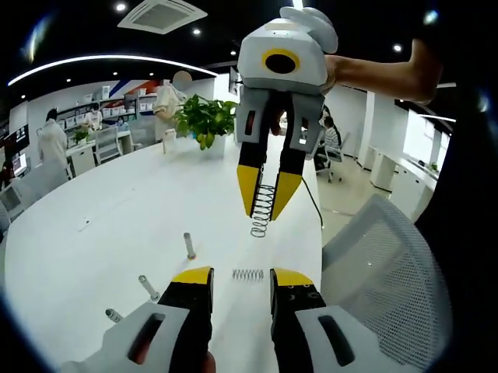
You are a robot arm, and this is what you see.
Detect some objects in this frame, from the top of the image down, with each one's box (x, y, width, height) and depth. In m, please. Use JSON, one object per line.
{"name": "green potted plant", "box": [174, 95, 63, 61], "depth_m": 0.697}
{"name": "gray mesh chair", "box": [128, 117, 28, 33], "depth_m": 2.127}
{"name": "gray mesh chair", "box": [317, 132, 32, 51], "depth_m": 2.522}
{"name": "white cabinet", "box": [357, 146, 20, 25], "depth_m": 3.520}
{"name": "small metal cylinder", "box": [184, 232, 12, 28], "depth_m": 0.278}
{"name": "small metal cylinder", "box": [139, 275, 21, 27], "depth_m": 0.188}

